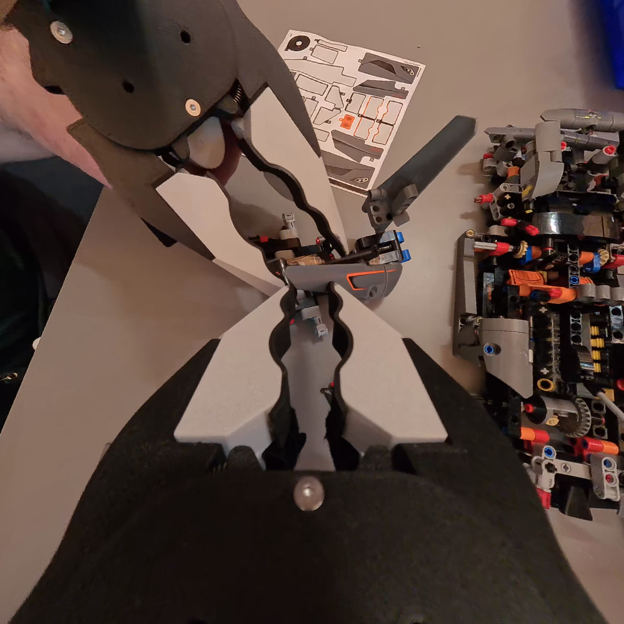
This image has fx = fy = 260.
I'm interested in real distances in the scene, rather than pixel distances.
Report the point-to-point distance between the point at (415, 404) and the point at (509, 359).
125 mm.
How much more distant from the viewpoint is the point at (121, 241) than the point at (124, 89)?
135 mm.
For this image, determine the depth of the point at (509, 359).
157 mm.
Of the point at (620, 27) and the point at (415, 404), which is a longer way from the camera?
The point at (620, 27).
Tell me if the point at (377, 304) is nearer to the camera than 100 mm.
No.
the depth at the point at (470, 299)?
196 mm.
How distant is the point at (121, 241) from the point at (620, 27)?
483 mm.
